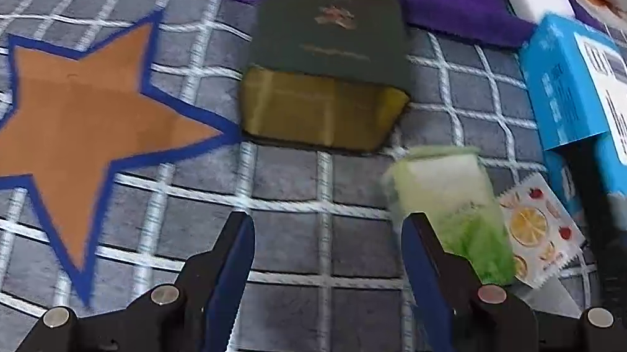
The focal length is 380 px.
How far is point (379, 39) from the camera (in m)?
0.18
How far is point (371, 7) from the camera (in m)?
0.20
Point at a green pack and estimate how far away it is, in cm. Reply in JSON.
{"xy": [452, 210], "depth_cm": 17.6}
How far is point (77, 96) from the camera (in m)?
0.20
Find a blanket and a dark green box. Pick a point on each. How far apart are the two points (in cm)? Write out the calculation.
Blanket: pixel (310, 191), depth ~ 19.7 cm
Dark green box: pixel (328, 30), depth ~ 17.7 cm
Difference across the image ~ 8.0 cm
Depth difference = 19.7 - 17.7 = 2.0 cm
Distance = sqrt(difference across the image**2 + depth difference**2) = sqrt(8.0**2 + 2.0**2) = 8.2 cm
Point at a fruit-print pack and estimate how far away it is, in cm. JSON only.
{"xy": [539, 228], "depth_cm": 19.9}
